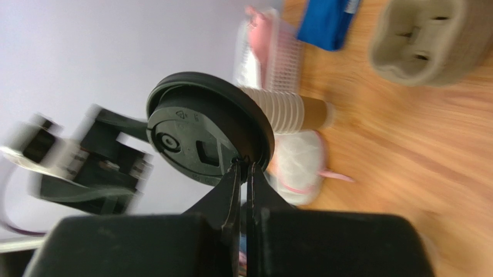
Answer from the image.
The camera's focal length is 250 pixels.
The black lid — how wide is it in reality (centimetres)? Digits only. 8.5
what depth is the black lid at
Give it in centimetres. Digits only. 13.7
